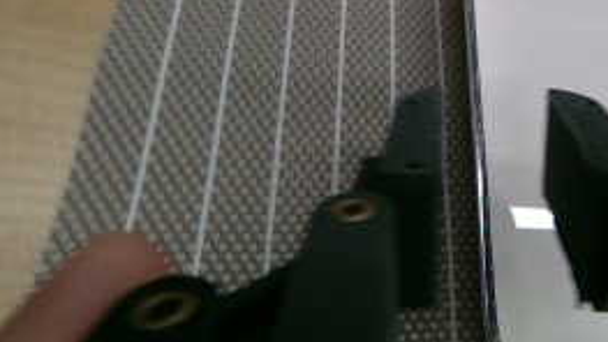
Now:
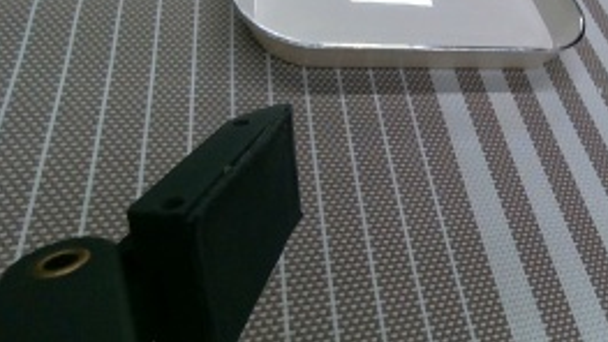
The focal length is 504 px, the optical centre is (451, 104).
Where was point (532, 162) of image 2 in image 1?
out of view
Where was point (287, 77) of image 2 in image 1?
out of view
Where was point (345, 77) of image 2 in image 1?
out of view
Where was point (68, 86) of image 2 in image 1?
out of view
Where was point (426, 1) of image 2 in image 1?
out of view
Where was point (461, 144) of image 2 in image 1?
out of view
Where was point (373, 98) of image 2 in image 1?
out of view
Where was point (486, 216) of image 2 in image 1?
out of view
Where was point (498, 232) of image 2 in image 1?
out of view
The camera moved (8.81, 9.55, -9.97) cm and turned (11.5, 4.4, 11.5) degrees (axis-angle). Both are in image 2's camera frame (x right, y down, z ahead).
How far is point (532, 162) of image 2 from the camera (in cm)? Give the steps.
Match in image 1: out of view, so can't triangulate
Depth by eye ≈ 19.2 cm
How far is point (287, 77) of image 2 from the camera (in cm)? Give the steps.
Match in image 1: out of view, so can't triangulate
Depth by eye ≈ 18.7 cm
